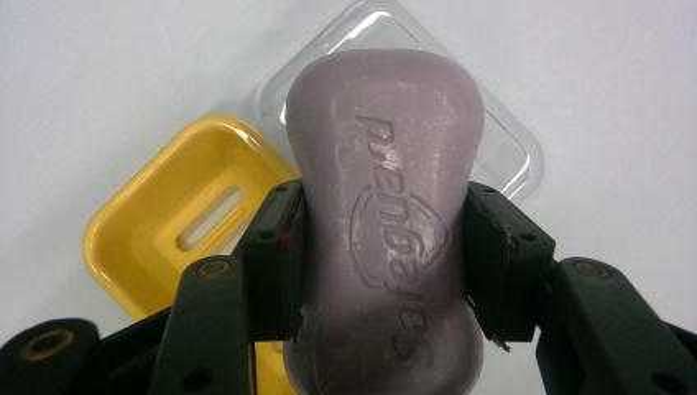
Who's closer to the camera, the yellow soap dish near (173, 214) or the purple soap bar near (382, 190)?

the purple soap bar

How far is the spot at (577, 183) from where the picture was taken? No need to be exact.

around 19 centimeters

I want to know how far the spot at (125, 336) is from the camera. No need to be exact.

around 6 centimeters

